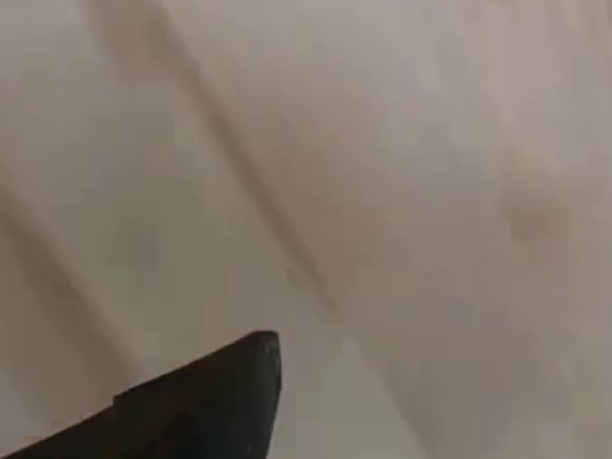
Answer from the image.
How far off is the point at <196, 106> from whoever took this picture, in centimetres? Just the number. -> 14.3
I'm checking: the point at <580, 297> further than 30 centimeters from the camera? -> No
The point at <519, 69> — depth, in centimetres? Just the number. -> 14.0
